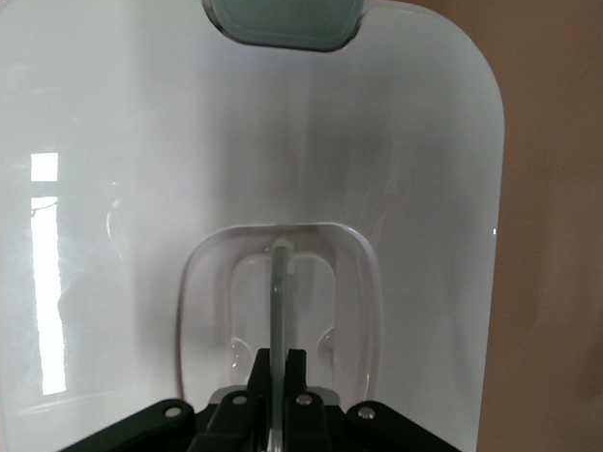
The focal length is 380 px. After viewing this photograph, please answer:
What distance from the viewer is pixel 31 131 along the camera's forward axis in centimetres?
14.8

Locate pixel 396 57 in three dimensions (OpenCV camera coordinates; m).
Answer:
(0.045, -0.079, 0.176)

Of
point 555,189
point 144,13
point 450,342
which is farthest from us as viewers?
point 555,189

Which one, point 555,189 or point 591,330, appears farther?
point 591,330

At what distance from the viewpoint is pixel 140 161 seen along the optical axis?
0.531 ft

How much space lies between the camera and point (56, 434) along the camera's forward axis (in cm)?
16.6

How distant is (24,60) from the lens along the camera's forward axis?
0.143 metres

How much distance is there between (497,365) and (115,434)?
0.420m

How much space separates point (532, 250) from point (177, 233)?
382 millimetres

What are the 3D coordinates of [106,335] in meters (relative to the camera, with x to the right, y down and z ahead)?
(-0.087, 0.049, 0.166)

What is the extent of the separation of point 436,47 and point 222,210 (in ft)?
0.418

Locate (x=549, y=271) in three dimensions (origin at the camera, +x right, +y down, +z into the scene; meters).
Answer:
(0.273, 0.050, 0.407)

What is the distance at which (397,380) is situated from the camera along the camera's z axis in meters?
0.203

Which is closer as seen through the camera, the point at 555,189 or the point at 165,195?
the point at 165,195

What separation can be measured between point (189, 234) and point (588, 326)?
47.8 cm

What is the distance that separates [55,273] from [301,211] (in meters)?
0.110

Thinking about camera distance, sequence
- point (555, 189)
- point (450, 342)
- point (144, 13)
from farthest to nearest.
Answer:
point (555, 189)
point (450, 342)
point (144, 13)

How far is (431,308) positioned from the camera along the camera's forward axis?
0.667 ft

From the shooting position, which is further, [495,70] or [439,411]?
[495,70]

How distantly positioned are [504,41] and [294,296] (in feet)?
1.119

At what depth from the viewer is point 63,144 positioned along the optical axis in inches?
5.98

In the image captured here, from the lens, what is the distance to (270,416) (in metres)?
0.130

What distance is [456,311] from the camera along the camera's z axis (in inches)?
8.16
